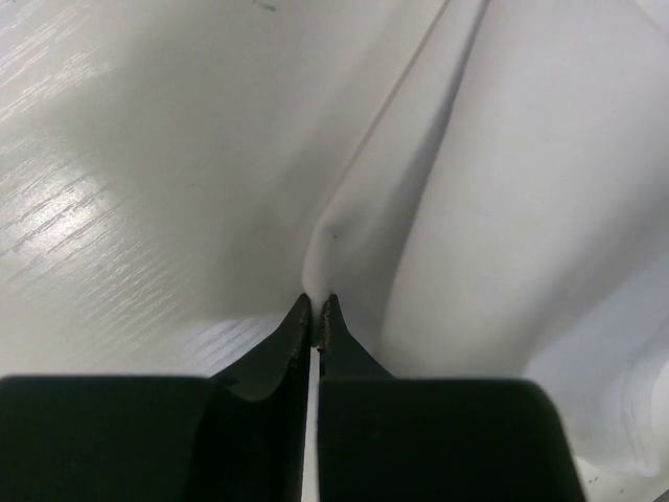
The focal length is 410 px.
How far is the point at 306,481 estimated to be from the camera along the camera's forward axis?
0.237 feet

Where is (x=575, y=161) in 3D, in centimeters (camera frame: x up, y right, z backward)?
(3.7, 9.7, -16.3)

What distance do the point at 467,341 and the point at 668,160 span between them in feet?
0.369

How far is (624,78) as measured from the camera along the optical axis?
0.154 meters

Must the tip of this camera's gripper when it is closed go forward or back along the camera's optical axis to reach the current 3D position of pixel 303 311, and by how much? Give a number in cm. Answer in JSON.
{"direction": "back", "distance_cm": 2.5}

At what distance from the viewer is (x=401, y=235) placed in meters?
0.153

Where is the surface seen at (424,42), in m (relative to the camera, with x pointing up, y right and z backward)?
(0.067, 0.029, -0.129)

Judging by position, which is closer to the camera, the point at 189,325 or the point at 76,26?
the point at 76,26

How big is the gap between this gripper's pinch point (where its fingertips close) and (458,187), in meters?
0.067

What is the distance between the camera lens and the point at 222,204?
12.9 cm

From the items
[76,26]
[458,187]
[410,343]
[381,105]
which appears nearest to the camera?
[76,26]

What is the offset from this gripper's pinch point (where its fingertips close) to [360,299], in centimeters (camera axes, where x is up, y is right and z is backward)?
(-0.1, 1.6, -0.9)

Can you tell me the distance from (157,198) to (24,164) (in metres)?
0.034

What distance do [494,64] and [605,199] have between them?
3.22 inches

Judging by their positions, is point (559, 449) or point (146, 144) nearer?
point (559, 449)

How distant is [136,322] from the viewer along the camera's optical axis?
13.5 cm

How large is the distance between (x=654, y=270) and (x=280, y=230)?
18.1 centimetres

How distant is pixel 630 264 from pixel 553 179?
0.068 metres

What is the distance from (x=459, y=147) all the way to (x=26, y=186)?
0.136 m

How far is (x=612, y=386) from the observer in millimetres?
226

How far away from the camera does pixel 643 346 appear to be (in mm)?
218

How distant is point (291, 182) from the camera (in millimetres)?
133

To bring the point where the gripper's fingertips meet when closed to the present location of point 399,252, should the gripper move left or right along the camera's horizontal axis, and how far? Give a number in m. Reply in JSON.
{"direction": "right", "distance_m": 0.031}

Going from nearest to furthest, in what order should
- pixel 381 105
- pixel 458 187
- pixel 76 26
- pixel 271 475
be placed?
pixel 271 475 < pixel 76 26 < pixel 381 105 < pixel 458 187

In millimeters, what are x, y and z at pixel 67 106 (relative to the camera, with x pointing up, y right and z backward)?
(39, -70, -107)

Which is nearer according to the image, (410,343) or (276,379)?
(276,379)

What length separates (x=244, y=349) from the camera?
15.1 cm
